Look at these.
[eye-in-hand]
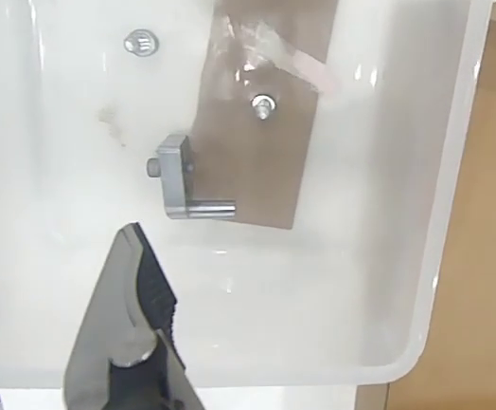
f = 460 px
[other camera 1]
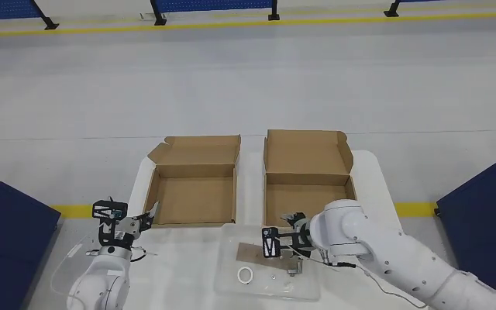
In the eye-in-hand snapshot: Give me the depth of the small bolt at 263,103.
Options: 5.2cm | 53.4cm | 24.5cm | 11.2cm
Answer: 24.5cm
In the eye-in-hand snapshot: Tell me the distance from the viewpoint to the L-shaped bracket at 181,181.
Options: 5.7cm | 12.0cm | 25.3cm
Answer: 25.3cm
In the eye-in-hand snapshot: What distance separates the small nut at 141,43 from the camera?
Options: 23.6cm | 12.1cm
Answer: 23.6cm
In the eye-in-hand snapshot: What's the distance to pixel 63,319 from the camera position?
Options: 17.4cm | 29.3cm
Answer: 29.3cm
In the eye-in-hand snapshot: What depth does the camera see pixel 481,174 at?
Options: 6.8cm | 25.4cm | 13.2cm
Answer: 25.4cm
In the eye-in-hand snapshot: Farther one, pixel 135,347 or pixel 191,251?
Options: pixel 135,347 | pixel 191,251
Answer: pixel 191,251
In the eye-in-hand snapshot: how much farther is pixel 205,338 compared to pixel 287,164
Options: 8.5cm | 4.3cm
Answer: 4.3cm
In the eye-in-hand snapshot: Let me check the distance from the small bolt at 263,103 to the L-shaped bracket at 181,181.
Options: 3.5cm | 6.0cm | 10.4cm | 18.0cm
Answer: 6.0cm
